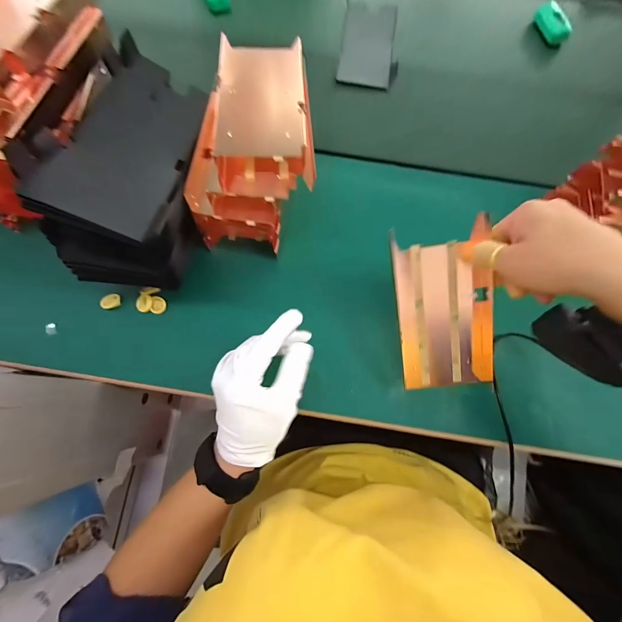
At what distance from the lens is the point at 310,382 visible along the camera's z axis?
321 mm

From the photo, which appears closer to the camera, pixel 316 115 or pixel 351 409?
pixel 351 409

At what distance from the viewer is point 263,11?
0.486 meters

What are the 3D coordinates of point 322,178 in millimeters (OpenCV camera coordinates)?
(17, -191, 434)

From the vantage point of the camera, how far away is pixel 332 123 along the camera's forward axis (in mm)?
486

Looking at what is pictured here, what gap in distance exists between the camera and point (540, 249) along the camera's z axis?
0.212 meters

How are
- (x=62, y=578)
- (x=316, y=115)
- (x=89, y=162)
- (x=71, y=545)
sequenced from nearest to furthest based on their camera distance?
(x=89, y=162) < (x=71, y=545) < (x=62, y=578) < (x=316, y=115)

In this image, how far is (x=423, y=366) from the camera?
0.311 m

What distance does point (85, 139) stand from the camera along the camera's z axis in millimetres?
262

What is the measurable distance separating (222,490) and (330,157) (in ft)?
1.405

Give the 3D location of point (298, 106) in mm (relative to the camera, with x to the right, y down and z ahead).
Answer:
(-12, -196, 288)

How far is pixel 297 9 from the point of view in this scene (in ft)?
1.604

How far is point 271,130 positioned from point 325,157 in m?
0.171

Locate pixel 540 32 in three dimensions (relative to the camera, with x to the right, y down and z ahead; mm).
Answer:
(380, -462, 498)

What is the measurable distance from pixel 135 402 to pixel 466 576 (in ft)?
1.257

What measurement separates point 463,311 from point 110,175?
365 mm

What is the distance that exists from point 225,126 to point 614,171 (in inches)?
16.32

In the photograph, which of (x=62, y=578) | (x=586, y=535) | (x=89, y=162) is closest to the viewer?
(x=89, y=162)

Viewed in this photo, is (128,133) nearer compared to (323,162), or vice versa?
(128,133)

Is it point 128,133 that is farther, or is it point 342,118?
point 342,118

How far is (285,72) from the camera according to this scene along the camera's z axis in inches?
11.80

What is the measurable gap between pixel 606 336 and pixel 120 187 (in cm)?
42.8

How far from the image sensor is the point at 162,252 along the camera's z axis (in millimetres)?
281
